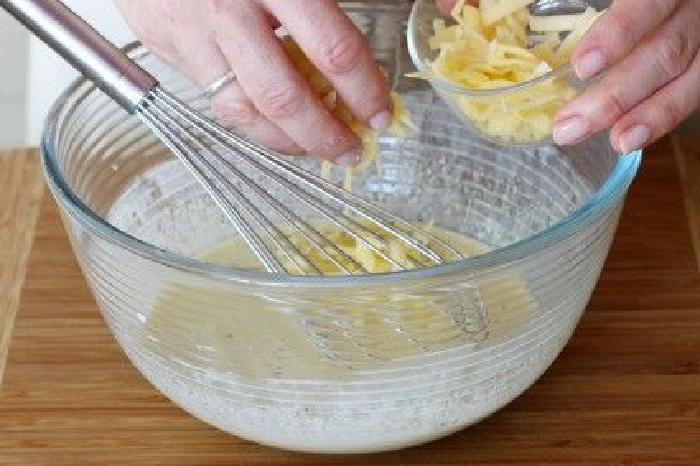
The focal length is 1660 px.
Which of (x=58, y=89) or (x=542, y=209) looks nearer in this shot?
(x=542, y=209)

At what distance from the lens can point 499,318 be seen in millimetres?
878

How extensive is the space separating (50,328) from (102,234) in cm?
22

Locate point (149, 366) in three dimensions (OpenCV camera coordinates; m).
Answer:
(-0.11, 0.08, 0.93)

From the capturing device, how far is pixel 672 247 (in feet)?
3.74

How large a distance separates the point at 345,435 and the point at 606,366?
205 millimetres

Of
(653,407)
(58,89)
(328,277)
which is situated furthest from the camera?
(58,89)

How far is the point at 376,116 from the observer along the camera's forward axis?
93 centimetres

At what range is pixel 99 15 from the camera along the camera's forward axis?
4.32 feet

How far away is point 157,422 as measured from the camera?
38.8 inches

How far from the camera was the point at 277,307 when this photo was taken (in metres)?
0.84

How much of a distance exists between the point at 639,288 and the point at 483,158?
0.13 m

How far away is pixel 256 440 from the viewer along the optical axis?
934mm

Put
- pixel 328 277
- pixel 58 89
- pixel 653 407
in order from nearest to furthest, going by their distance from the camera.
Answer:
pixel 328 277
pixel 653 407
pixel 58 89

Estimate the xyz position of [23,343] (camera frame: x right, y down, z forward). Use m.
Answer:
(-0.21, 0.07, 1.05)

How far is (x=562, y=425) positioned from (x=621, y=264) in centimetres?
19

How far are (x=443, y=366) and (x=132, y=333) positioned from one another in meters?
0.18

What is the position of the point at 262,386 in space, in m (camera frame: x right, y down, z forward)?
(-0.05, 0.08, 0.88)

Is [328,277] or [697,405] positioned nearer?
[328,277]

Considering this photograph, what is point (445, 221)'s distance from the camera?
3.65 ft

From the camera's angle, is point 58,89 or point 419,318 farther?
point 58,89

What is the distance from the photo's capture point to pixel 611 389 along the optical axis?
3.29 feet

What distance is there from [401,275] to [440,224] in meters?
0.30
